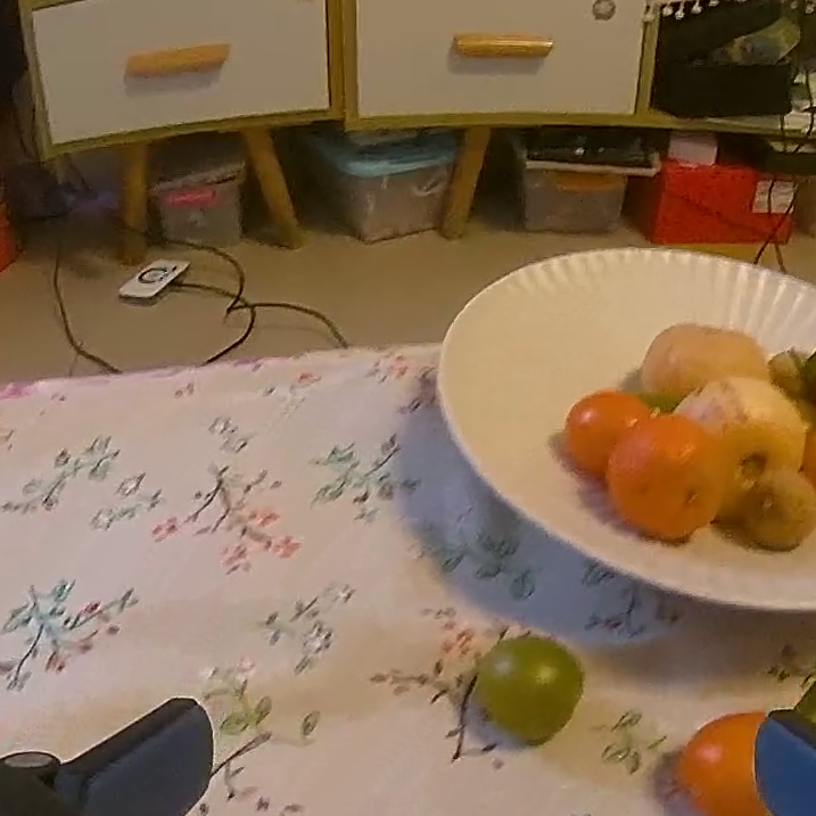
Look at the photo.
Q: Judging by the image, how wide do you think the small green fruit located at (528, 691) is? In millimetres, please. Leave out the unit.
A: 30
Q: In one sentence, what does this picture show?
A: A gripper reaches over a table where a pale dish holds assorted fruit and a few more pieces lie outside it, with cabinets and storage boxes in the background.
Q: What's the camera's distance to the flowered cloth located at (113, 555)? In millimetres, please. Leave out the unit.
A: 276
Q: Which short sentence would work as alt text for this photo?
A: Assorted fruit in and around a ridged dish, seen from a gripper's camera.
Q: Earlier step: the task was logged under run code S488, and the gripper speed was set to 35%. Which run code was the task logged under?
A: The task was logged under run code S488.
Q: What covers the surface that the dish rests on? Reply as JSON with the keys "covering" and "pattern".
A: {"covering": "cloth", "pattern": "floral sprigs"}
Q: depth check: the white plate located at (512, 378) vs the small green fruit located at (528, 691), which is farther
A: white plate
